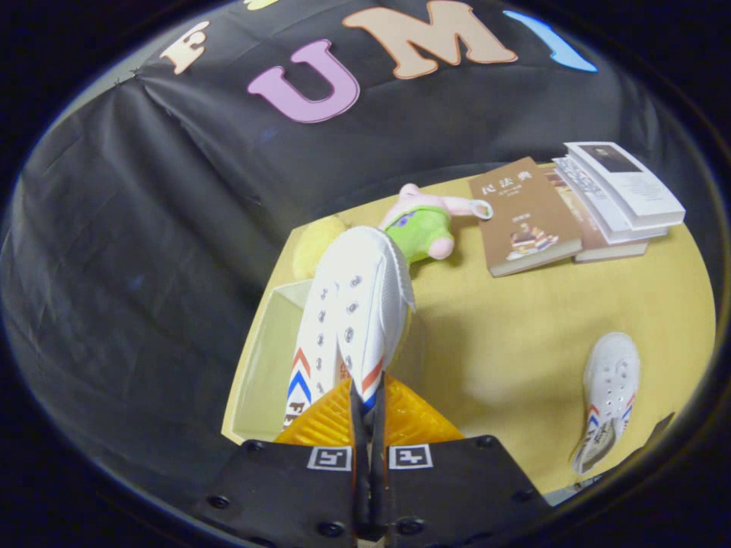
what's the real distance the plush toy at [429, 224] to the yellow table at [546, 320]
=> 25.8 cm
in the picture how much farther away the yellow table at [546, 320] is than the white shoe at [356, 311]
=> 15.3 cm
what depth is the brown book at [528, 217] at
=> 35.0 cm
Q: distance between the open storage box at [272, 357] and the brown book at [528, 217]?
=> 49.2 cm
